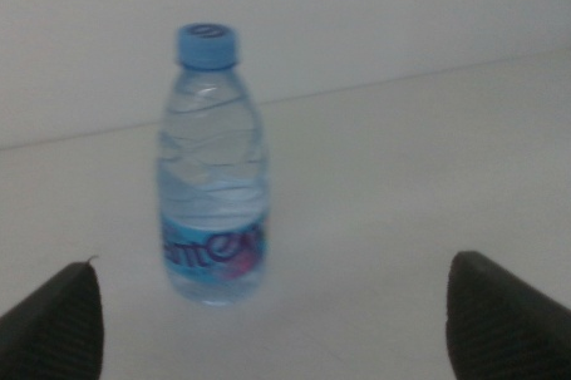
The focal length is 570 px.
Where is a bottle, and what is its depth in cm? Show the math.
Pixel: (230, 258)
Opposite edges: (157, 164), (266, 164)
Span in pixels = 266 - 157 = 109 px
Real span ≈ 6.2 cm
Distance = focal length × real span / span in pixels = 570 × 6.2 / 109 = 32.4 cm
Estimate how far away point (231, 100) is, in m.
0.292
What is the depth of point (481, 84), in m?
0.633
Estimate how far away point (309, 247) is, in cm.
39.3
